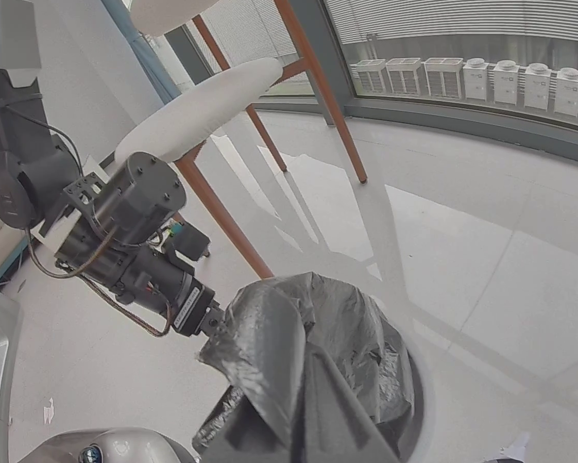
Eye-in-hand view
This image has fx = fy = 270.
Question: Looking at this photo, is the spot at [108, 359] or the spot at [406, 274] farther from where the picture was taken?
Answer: The spot at [108, 359] is further.

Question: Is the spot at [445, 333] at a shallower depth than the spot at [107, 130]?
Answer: Yes.

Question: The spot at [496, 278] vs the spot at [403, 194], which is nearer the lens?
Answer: The spot at [496, 278], by the look of it.

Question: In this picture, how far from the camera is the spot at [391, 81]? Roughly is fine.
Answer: It's about 894 millimeters away.

